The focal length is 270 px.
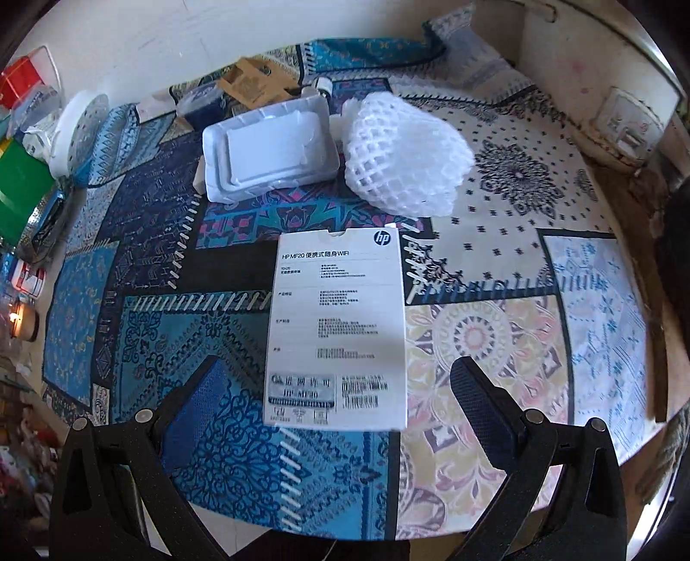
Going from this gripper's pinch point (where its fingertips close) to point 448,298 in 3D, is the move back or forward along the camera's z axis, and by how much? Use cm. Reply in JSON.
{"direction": "forward", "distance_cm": 3.7}

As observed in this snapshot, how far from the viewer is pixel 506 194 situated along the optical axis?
191 millimetres

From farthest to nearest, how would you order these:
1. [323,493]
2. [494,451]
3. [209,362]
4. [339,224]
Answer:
[339,224] → [323,493] → [209,362] → [494,451]

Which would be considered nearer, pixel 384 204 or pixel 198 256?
pixel 384 204

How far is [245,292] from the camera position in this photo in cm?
19.0

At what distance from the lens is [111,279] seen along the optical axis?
0.225 metres

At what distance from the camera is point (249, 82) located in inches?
7.54

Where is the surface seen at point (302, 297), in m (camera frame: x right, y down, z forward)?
(-0.019, 0.007, 0.147)

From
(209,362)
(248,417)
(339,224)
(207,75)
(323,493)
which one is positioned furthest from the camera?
(207,75)

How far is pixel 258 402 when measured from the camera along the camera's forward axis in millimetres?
158

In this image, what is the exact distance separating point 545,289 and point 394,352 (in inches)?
5.29

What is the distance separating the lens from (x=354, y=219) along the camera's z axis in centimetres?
20.0

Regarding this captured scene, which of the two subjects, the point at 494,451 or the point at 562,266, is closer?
the point at 494,451

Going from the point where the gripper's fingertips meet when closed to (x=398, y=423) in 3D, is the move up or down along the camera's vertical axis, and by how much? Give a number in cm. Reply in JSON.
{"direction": "down", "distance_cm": 3.3}

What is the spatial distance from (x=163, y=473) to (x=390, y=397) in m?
0.107

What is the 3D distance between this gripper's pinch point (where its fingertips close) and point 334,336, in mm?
12

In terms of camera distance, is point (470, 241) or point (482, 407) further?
point (470, 241)

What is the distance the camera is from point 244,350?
173mm

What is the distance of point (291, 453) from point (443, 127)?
0.779ft

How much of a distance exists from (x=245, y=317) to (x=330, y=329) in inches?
3.02

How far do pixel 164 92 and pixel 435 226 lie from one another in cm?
52.4

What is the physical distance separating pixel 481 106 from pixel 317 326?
0.341 metres

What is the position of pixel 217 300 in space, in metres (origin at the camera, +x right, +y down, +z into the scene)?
(-0.093, 0.011, 0.191)

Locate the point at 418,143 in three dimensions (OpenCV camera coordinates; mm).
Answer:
(53, -92, 147)

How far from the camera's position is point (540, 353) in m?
0.139

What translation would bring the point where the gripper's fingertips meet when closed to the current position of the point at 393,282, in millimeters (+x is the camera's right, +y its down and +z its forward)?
(30, -38, 13)

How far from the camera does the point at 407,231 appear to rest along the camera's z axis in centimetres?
18.9
